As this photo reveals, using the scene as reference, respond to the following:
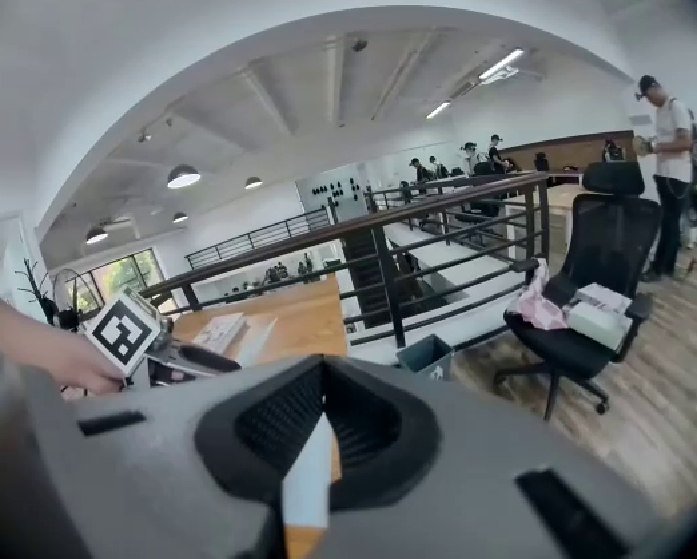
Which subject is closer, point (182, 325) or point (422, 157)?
point (182, 325)

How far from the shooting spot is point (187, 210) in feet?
17.155

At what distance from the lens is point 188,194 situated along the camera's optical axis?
5042 millimetres

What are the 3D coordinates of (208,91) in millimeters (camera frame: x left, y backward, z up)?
(2282, -2041, 3121)

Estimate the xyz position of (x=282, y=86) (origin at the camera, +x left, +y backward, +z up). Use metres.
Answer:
(1.229, -2.811, 3.809)

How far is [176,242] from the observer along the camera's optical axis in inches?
210.47

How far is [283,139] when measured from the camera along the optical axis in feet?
16.917

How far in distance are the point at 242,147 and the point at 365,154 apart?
3808 mm

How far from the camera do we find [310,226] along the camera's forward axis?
673.6 centimetres

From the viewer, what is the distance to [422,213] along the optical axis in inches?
40.67

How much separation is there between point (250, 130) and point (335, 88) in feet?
7.948

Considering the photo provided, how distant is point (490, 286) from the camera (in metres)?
1.650

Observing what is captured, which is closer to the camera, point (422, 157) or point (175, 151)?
point (175, 151)

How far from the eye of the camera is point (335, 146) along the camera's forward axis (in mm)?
5511

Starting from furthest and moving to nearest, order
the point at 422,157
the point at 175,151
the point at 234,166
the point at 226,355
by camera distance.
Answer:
1. the point at 422,157
2. the point at 234,166
3. the point at 175,151
4. the point at 226,355

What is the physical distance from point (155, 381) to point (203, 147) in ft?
18.937

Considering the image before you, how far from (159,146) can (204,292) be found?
4.899 m
